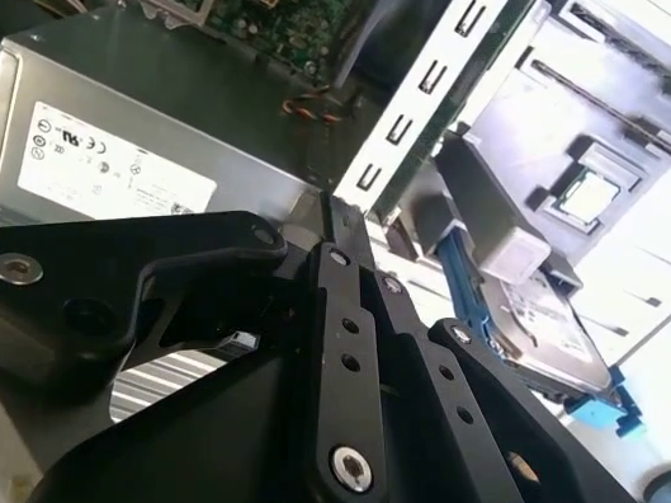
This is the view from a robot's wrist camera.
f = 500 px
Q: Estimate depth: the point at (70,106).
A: approximately 0.19m
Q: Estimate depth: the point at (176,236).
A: approximately 0.09m
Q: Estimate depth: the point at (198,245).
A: approximately 0.10m
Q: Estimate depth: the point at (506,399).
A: approximately 0.10m
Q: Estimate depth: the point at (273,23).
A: approximately 0.31m
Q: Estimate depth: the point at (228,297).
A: approximately 0.10m
